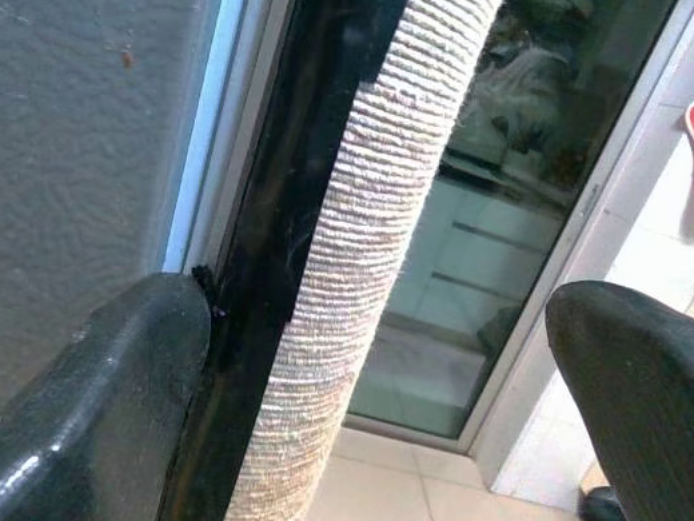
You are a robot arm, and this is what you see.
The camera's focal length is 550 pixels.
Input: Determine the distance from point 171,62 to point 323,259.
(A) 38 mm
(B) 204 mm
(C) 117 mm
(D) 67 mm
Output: A
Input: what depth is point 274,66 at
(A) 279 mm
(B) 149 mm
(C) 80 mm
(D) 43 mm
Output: C
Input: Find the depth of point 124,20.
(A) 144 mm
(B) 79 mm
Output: B
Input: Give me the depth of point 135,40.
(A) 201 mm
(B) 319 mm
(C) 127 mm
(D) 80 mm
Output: D
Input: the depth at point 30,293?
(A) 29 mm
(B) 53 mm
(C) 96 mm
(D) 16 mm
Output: C
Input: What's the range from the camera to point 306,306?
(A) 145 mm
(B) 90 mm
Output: B
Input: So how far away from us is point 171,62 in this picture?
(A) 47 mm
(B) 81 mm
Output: B
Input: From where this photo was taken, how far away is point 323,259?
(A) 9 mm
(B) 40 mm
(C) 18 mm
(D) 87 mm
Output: D
